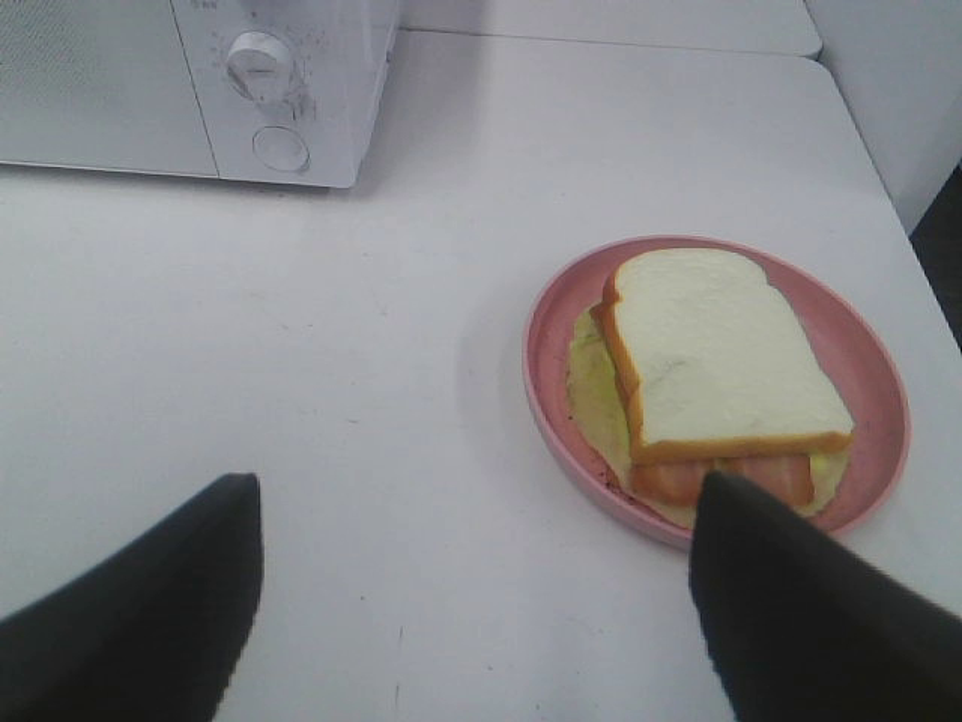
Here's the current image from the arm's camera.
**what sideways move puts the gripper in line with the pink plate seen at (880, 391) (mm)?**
227 mm right

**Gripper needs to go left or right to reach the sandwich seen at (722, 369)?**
Right

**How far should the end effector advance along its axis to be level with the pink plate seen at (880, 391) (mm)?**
273 mm

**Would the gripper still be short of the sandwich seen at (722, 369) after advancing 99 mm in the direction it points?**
Yep

